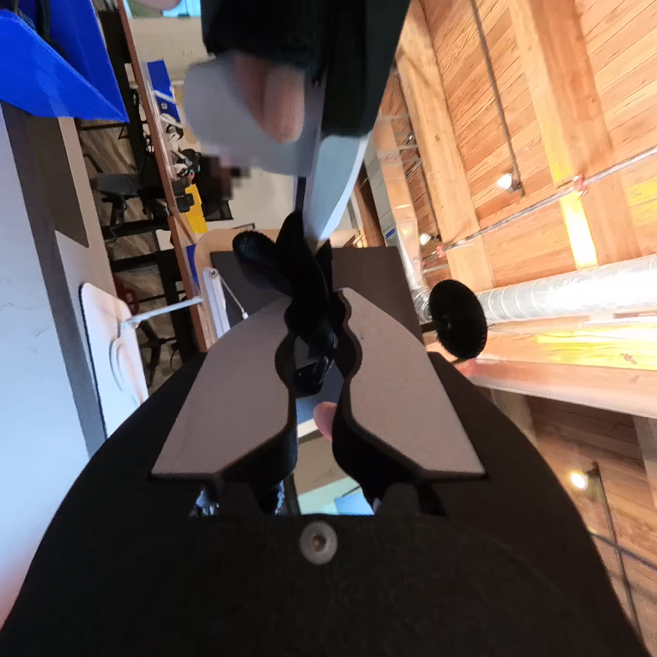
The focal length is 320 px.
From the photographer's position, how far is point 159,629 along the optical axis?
4.2cm

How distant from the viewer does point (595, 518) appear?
2987 mm

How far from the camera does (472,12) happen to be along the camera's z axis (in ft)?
9.10

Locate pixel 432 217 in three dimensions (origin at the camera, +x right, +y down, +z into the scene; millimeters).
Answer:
(1291, -1420, 4032)

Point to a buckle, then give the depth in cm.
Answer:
(311, 366), 14.0 cm

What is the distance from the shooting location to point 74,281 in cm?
38.3

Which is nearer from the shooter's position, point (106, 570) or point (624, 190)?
point (106, 570)

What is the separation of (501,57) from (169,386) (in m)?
3.73

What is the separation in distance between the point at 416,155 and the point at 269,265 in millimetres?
4414

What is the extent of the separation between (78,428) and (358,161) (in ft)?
1.25

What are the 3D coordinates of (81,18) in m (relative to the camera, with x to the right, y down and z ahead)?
(-0.303, -0.379, 0.365)

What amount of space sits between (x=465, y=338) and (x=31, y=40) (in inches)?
62.43

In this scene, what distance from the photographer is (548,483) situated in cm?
6.4

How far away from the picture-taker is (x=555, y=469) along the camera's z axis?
3.25m

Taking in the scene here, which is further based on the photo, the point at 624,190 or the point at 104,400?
the point at 624,190

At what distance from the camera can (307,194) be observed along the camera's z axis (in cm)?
11.1

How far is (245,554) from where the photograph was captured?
0.05 meters

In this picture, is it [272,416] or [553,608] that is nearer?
[553,608]
